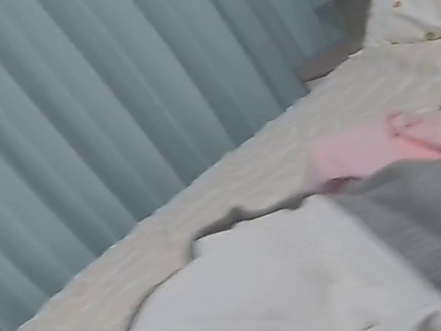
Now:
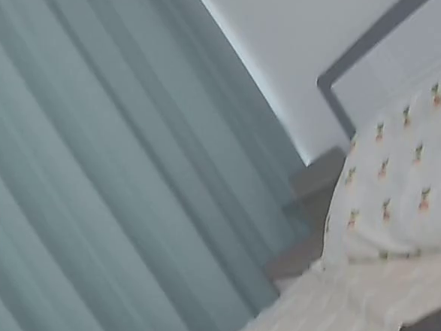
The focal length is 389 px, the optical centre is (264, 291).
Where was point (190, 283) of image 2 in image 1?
[223, 80]
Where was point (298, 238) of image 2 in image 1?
[331, 41]
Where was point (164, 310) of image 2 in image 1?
[199, 106]
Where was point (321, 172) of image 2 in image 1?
out of view
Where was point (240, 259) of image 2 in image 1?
[272, 59]
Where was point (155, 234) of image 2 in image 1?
[186, 30]
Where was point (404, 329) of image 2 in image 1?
out of view
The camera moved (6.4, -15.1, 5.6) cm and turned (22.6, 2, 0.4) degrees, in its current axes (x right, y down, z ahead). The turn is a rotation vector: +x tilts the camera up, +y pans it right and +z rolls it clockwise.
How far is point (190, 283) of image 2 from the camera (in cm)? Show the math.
In image 1: (223, 80)
Lens distortion: too large to triangulate
Depth ≈ 122.5 cm
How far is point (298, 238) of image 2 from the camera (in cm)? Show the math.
In image 1: (331, 41)
Lens distortion: too large to triangulate
Depth ≈ 146.0 cm
